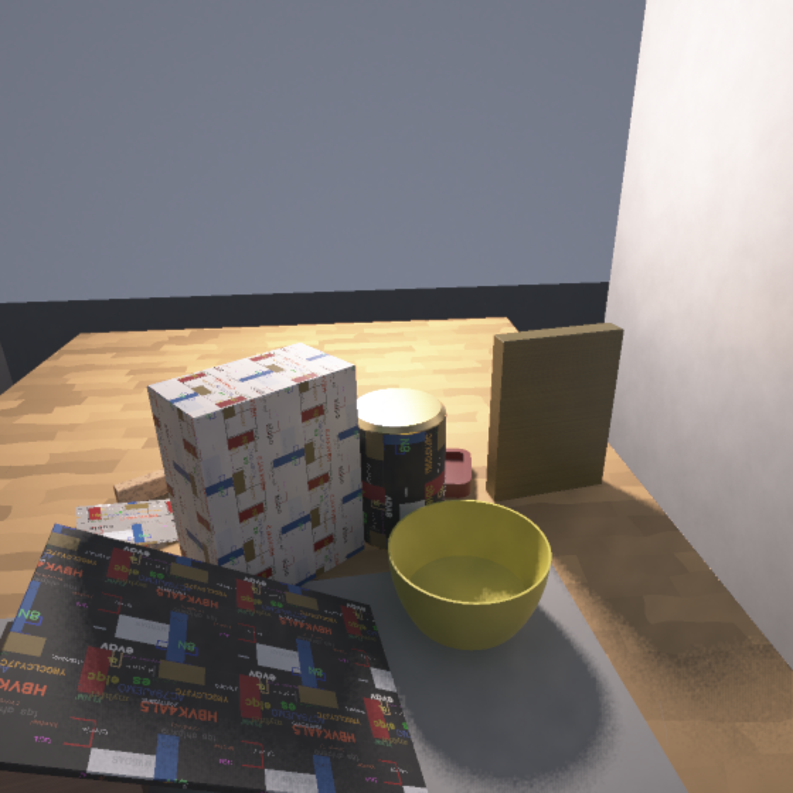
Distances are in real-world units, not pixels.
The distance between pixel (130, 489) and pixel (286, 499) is 20 cm.
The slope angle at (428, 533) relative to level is 77°.
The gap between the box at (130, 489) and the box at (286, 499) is 12 cm.
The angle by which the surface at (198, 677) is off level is 31°.
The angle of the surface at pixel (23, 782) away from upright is 0°.
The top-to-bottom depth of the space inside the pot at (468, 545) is 4 cm.
